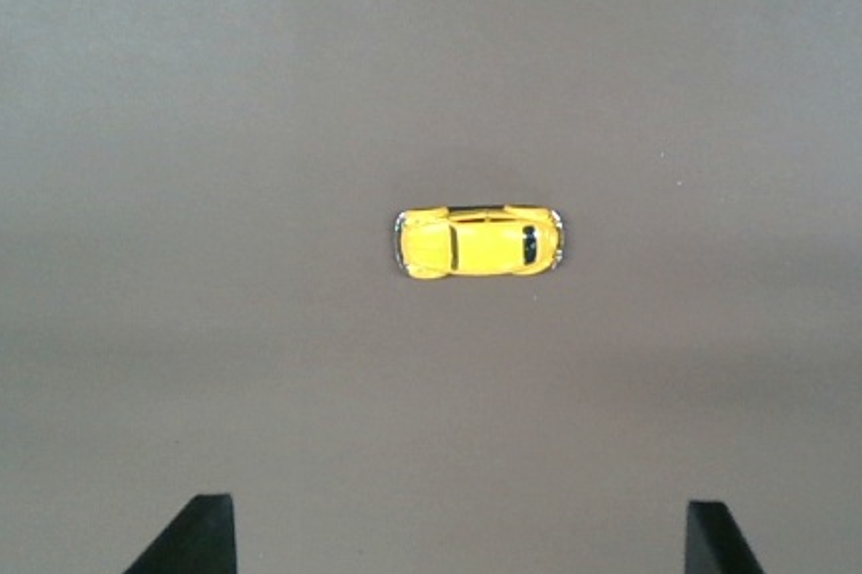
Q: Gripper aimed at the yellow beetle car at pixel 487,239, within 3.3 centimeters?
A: yep
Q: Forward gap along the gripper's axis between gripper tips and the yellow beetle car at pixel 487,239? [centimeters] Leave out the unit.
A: 33.8
